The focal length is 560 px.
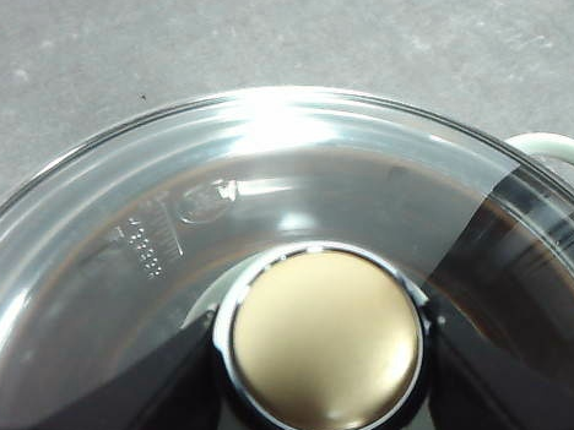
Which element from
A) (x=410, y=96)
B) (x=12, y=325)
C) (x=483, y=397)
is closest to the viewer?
(x=483, y=397)

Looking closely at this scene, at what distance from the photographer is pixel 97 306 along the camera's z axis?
0.21 metres

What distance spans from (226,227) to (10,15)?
0.31m

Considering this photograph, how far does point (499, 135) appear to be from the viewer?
37.1cm

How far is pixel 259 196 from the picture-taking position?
0.22m

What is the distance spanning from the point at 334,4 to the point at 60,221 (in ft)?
1.00

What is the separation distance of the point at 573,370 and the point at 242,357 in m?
0.13

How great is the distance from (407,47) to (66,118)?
24.5 cm

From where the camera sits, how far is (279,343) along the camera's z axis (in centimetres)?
11.1

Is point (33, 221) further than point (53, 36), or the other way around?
point (53, 36)

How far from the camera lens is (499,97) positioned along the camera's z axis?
15.21 inches

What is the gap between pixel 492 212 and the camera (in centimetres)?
19.5

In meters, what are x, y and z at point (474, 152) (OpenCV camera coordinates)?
(0.067, -0.023, 0.197)

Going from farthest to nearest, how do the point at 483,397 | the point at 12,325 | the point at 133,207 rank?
the point at 133,207 > the point at 12,325 > the point at 483,397

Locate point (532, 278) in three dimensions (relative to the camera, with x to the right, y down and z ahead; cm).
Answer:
(8.6, 2.2, 19.0)

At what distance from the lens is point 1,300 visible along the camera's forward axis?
0.19 metres

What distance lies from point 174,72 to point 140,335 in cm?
23.3

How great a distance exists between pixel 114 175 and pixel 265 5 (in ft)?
0.88

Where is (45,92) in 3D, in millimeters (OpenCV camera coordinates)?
(-163, -83, 391)

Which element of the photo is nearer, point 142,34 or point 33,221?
point 33,221

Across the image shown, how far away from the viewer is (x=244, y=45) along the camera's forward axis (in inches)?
16.18

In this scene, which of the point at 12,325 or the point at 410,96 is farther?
the point at 410,96

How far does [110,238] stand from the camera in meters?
0.21
